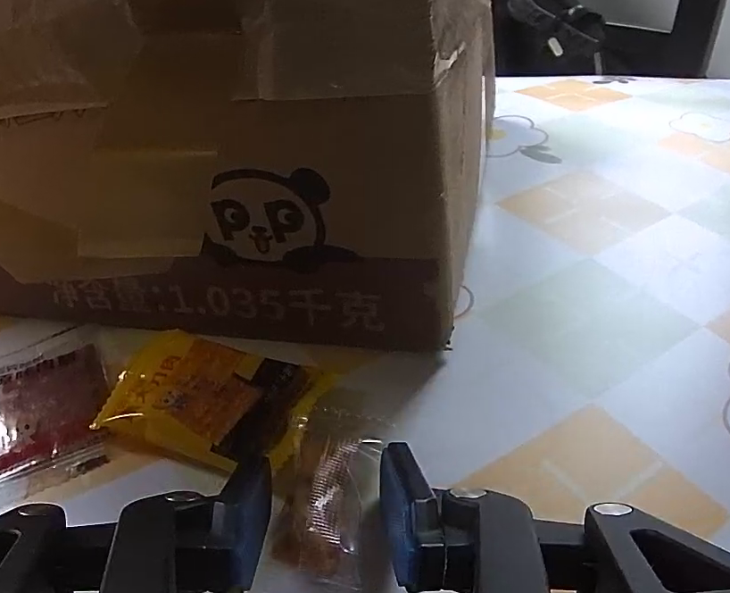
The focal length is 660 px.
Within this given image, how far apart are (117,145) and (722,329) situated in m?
0.193

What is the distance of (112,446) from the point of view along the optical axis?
19.6 cm

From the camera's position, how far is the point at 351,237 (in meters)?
0.191

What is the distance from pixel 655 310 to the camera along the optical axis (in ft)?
0.712

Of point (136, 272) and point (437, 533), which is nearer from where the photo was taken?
point (437, 533)

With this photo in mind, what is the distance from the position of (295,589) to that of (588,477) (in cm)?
8.1

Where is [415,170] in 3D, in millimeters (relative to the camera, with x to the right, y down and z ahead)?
(13, -33, 174)

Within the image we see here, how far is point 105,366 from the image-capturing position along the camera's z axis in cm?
22.5

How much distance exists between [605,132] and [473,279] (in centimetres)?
15.5

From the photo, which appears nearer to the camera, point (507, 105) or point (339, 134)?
point (339, 134)

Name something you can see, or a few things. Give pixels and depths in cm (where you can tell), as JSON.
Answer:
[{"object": "flowered checked cloth", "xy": [714, 312], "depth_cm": 21.2}, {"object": "brown-slab packet", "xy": [45, 410], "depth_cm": 21.0}, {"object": "small clear-wrapped brown snack", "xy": [326, 517]}, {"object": "tall taped cardboard box", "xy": [143, 44], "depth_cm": 16.4}]

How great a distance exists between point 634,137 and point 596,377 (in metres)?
0.188

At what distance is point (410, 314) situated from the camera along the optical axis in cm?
20.4

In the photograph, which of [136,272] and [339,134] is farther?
[136,272]

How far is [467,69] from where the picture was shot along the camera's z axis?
20.5 centimetres

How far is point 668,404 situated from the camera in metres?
0.183

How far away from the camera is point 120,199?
14.2 centimetres

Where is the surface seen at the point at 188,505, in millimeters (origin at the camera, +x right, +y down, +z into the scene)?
(-27, 32, 97)
